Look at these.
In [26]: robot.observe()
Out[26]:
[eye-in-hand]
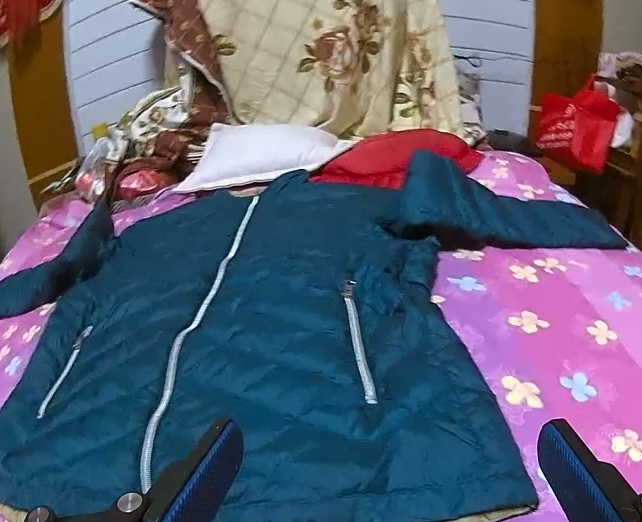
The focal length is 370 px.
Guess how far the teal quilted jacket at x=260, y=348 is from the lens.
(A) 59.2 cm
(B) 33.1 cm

B

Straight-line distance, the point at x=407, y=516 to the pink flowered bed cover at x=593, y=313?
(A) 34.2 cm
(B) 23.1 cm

A

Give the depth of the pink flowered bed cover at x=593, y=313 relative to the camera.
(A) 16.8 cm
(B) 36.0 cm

B

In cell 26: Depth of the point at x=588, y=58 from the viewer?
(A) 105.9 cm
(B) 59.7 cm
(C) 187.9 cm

A

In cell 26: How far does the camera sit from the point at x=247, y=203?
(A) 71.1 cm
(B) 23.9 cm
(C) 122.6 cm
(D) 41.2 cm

A

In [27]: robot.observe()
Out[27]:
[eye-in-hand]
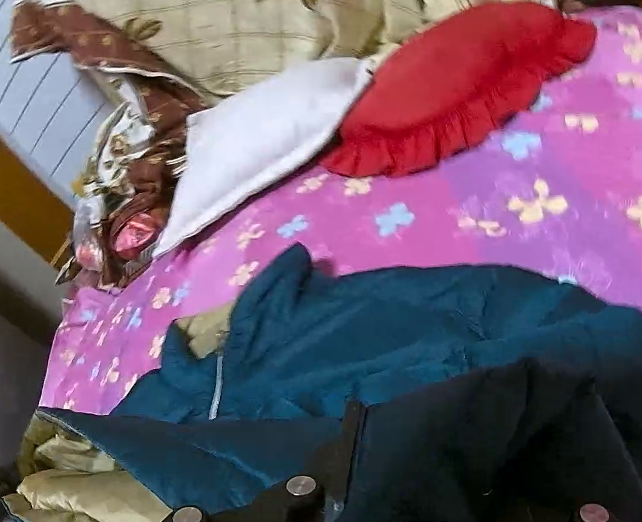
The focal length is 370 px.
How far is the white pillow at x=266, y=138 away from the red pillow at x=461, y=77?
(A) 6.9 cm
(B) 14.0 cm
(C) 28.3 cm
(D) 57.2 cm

C

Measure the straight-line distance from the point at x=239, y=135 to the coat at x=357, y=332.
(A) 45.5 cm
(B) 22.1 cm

A

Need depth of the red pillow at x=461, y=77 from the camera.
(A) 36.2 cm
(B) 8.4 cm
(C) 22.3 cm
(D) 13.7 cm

A

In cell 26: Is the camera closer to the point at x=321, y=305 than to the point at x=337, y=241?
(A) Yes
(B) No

A

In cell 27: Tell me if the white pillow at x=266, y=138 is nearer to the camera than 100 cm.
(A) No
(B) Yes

B

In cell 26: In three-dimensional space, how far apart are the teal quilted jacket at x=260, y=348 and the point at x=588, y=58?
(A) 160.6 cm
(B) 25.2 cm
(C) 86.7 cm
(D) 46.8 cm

A

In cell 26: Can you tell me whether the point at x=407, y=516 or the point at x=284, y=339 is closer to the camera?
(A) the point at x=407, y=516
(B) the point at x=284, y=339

A

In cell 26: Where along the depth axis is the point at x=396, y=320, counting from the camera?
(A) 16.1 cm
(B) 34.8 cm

B

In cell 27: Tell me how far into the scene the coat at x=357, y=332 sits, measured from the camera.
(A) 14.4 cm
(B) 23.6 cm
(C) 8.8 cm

B

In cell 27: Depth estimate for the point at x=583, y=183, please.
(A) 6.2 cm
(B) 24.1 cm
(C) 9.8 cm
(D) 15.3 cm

B

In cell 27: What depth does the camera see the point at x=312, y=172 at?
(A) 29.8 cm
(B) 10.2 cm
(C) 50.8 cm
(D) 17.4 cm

C

